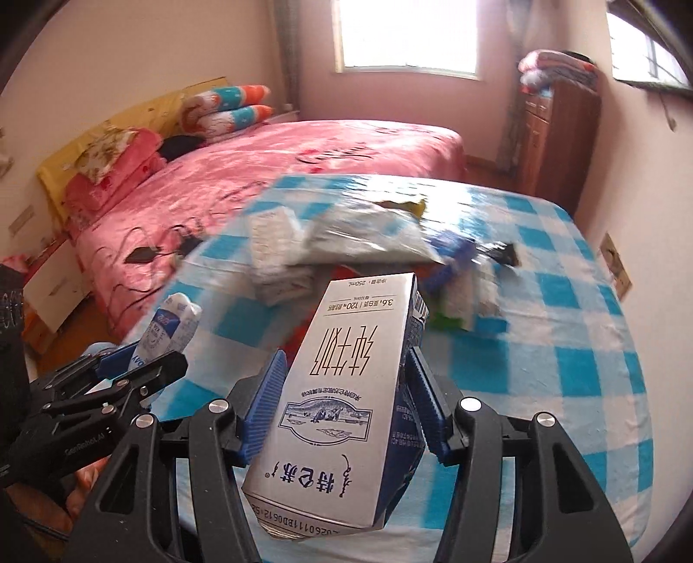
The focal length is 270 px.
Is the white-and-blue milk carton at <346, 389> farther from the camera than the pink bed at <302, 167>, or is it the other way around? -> The pink bed.
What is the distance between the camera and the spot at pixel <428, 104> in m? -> 2.002 metres.
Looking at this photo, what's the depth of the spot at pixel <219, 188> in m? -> 0.837 metres.
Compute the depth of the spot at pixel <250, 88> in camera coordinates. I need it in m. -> 1.630 metres.
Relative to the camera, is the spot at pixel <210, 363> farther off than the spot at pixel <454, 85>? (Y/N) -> N.
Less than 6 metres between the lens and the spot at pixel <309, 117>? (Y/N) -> Y.
